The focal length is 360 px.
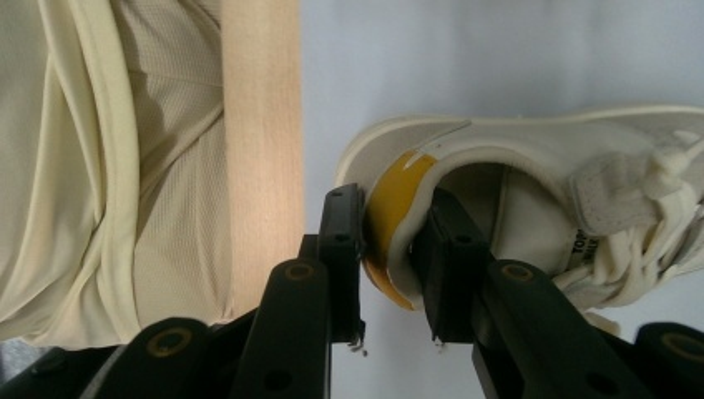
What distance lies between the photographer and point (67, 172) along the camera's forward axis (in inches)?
8.79

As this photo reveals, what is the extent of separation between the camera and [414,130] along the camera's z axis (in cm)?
15.7

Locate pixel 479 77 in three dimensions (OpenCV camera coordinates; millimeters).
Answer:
(58, -56, 164)

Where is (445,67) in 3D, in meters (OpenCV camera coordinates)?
(0.043, -0.060, 0.164)

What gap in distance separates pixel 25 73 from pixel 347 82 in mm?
190

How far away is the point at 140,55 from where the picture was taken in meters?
0.219

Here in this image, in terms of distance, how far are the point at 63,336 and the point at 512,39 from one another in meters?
0.355

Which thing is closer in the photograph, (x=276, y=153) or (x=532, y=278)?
(x=532, y=278)

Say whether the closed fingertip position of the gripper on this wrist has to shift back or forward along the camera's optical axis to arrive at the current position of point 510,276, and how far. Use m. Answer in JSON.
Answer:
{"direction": "back", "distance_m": 0.041}

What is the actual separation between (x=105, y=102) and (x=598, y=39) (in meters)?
0.265

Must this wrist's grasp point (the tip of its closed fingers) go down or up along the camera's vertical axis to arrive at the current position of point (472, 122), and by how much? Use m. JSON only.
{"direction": "up", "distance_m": 0.038}

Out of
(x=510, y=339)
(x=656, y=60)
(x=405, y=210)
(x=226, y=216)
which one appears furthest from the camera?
(x=226, y=216)

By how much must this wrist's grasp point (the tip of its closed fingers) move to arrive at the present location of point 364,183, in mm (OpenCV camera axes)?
(-3, -13, 46)

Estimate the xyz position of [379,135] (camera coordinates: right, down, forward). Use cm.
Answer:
(1.2, -2.8, 16.0)

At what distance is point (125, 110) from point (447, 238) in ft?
0.720

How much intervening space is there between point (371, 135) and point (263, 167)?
0.066 meters

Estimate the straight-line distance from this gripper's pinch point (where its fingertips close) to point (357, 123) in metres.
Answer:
0.070

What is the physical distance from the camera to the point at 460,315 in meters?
0.080

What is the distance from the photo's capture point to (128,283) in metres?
0.251

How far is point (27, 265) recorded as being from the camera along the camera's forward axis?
0.750 feet

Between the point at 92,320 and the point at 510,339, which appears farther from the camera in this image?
the point at 92,320

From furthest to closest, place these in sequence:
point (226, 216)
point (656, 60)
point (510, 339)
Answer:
1. point (226, 216)
2. point (656, 60)
3. point (510, 339)

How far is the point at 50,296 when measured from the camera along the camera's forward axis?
25.2cm

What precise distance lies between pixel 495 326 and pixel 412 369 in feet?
0.443

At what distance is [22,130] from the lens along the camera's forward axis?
209 millimetres

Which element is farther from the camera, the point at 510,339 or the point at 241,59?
the point at 241,59

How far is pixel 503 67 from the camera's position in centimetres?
16.3
